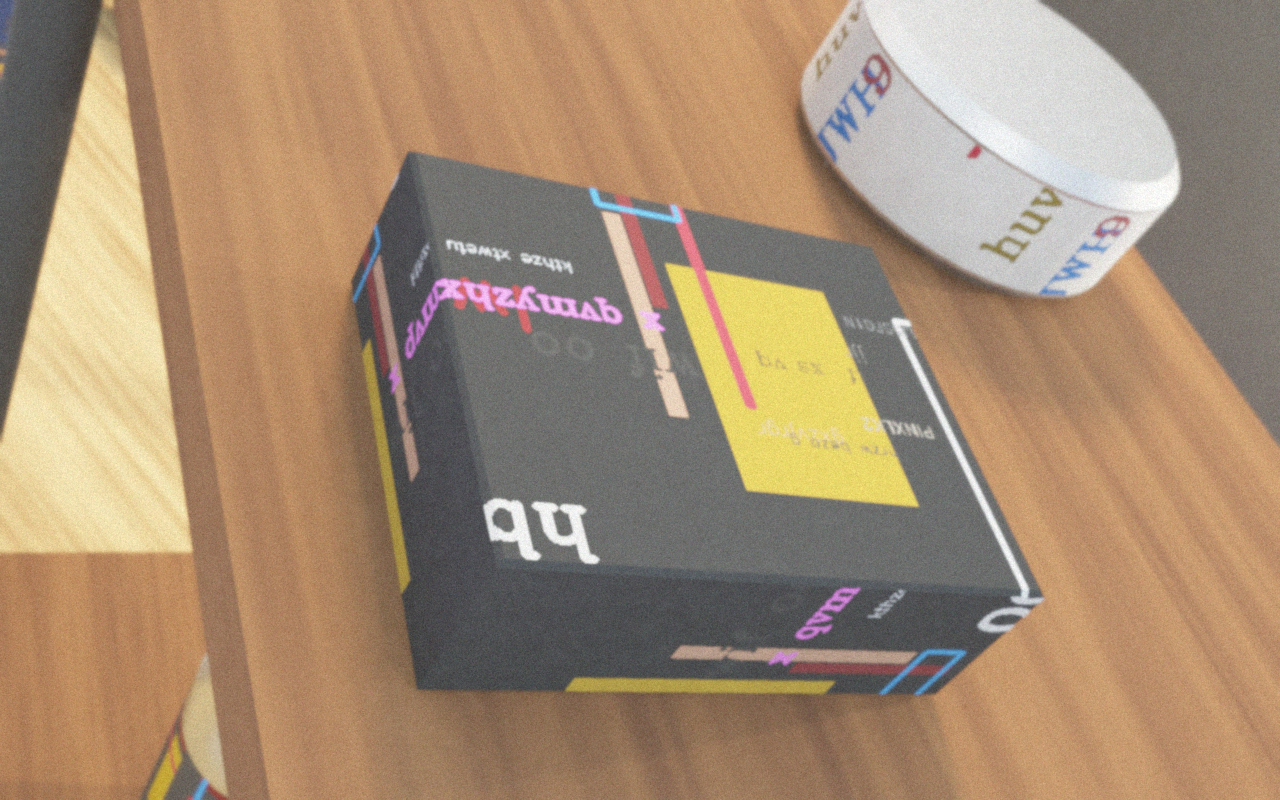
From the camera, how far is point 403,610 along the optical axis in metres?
0.18

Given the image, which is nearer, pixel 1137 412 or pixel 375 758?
pixel 375 758

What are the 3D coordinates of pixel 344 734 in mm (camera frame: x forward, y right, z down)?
(163, -35, 40)

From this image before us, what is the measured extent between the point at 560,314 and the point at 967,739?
3.57 inches

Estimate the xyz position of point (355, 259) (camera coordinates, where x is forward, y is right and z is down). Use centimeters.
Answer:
(21.9, -4.5, -2.2)

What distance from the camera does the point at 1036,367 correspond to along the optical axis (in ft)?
0.96

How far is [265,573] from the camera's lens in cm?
17.3

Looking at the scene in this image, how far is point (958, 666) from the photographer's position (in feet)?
0.67

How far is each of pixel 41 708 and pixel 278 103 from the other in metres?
0.28

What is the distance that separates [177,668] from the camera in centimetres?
46.1

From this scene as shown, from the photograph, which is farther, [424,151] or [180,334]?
[424,151]

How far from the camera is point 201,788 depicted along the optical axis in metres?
0.35

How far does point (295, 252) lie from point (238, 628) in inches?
2.70

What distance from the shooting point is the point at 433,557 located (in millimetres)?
171

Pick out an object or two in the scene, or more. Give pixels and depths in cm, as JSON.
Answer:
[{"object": "can", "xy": [989, 139], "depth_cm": 27.9}]

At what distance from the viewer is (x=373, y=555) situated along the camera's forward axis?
0.18 m

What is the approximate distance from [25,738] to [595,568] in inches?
13.10

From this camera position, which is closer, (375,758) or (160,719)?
(375,758)
